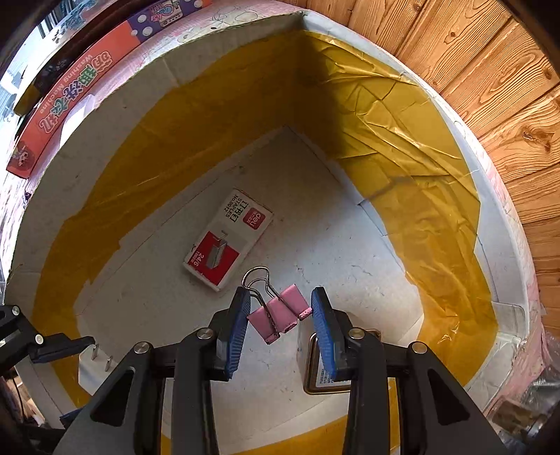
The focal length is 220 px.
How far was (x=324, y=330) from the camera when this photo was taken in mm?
86

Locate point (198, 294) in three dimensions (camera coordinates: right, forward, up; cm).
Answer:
(-6.0, 14.8, -4.2)

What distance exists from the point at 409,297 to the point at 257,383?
14.8 centimetres

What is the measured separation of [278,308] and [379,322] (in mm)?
96

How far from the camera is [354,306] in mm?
154

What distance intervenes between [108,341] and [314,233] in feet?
0.73

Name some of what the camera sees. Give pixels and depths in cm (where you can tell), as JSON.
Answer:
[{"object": "orange-red toy carton", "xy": [74, 98]}, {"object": "gold tin", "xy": [319, 368]}, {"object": "pink binder clip", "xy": [280, 315], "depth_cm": 11.5}, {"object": "wooden plank wall", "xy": [490, 70]}]

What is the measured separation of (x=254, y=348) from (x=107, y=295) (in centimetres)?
14.3

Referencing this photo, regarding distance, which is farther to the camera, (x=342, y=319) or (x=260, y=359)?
(x=260, y=359)

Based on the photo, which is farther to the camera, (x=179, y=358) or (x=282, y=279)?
(x=282, y=279)

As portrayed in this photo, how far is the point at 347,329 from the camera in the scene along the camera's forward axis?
3.24 inches

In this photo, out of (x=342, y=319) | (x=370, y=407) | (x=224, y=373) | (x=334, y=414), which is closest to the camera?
(x=370, y=407)

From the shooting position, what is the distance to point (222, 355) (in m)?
0.07

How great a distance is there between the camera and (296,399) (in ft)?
0.49

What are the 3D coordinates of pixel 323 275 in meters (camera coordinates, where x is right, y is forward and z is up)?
(0.034, 0.156, -0.028)

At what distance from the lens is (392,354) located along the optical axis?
6.8 cm

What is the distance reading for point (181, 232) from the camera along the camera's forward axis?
0.15 meters

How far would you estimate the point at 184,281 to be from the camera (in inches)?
5.82
